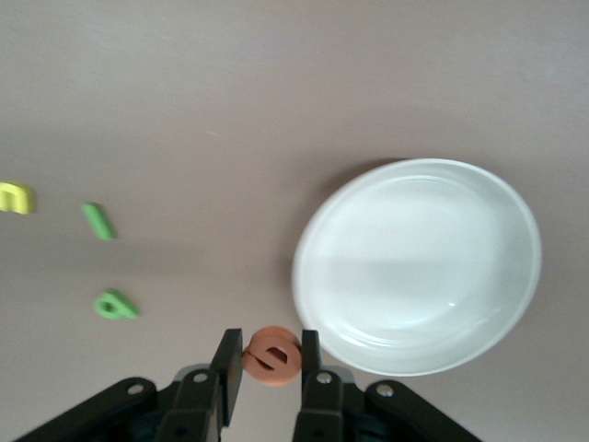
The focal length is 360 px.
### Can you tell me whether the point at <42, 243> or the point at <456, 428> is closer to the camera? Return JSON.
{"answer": "point at <456, 428>"}

